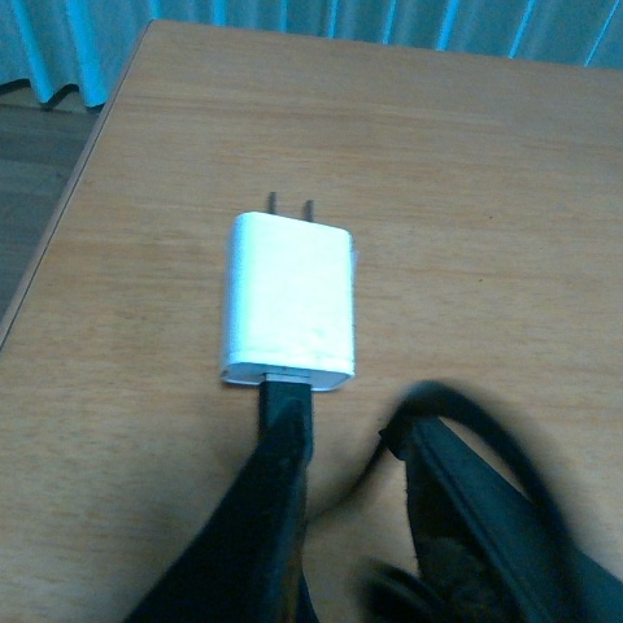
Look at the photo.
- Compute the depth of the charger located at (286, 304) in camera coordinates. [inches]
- 6.2 inches
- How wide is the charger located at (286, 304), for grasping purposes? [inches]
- 1.6 inches
